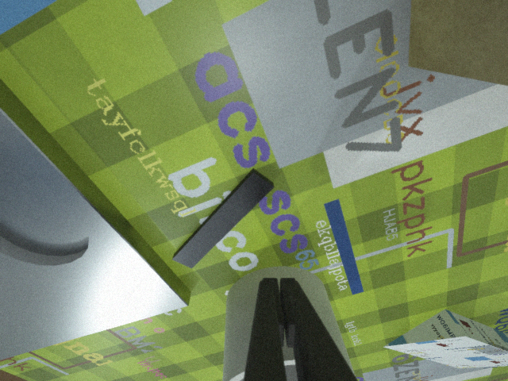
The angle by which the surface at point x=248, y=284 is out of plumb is 0 deg.
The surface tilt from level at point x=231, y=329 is 89 deg.
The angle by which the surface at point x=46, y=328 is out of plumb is 90 deg.
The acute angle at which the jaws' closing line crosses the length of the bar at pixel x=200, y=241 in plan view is 50 deg.
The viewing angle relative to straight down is 33 deg.
